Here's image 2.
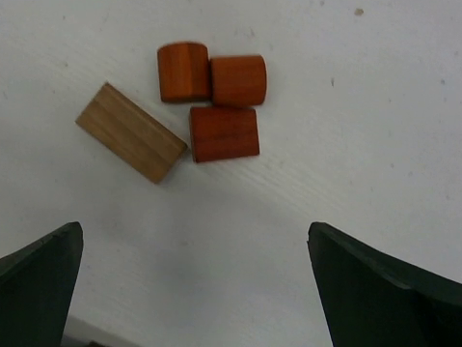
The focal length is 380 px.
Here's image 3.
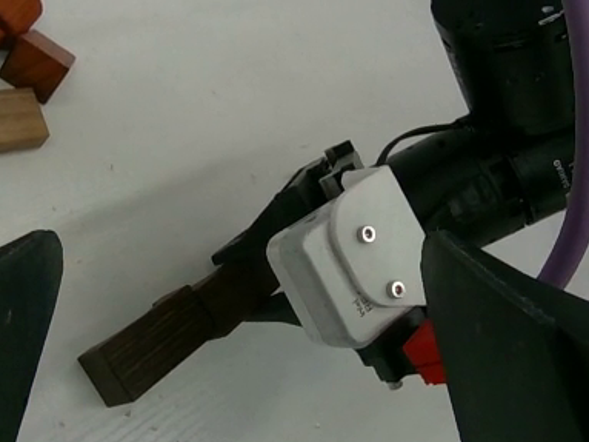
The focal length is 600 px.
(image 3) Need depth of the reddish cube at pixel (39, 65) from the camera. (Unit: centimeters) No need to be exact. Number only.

32

